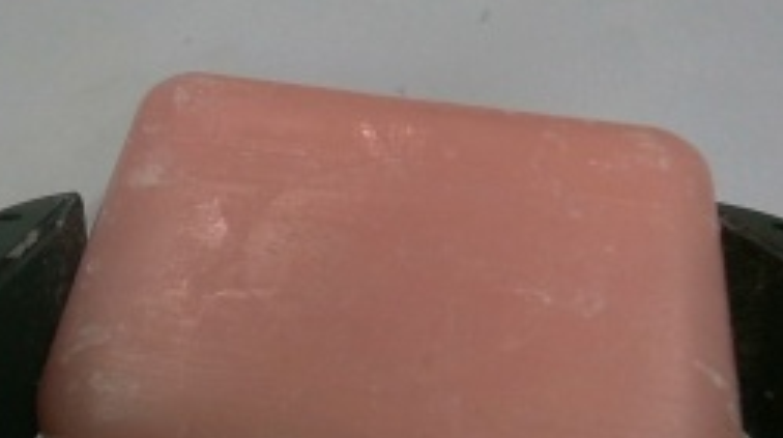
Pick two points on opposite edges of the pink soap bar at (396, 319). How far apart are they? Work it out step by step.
True size ≈ 7.1 cm
Opposite edges: (79, 281), (730, 359)
Apparent size = sqrt((730 - 79)^2 + (359 - 281)^2) = 656 px
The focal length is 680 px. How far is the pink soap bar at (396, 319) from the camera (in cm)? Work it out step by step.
Depth = focal length * true size / apparent size = 680 * 7.1 / 656 = 7.4 cm
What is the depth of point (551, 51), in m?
0.128
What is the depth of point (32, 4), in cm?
13.8
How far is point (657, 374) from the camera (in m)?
0.069
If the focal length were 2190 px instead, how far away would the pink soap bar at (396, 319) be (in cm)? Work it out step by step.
Depth = focal length * true size / apparent size = 2190 * 7.1 / 656 = 23.7 cm
